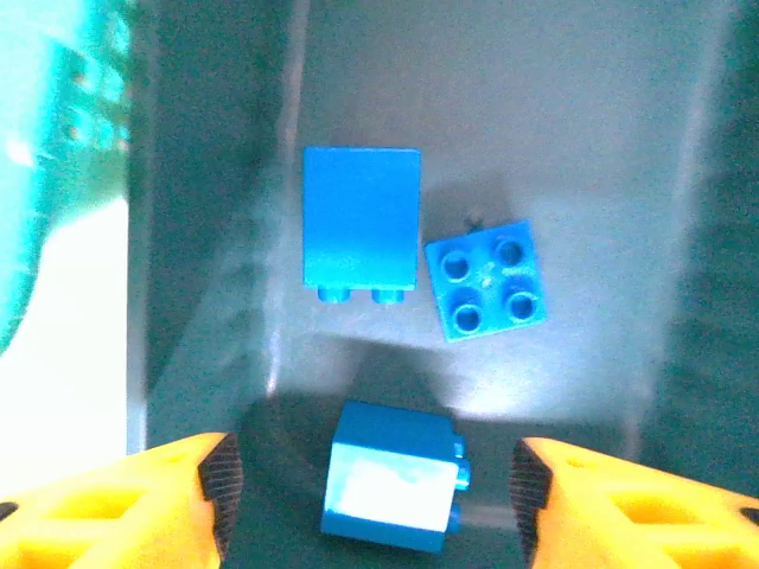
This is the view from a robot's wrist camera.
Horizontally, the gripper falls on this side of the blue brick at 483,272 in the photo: left
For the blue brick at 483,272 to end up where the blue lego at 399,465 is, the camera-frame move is 2.5 centimeters left, 5.8 centimeters down and 0.1 centimeters back.
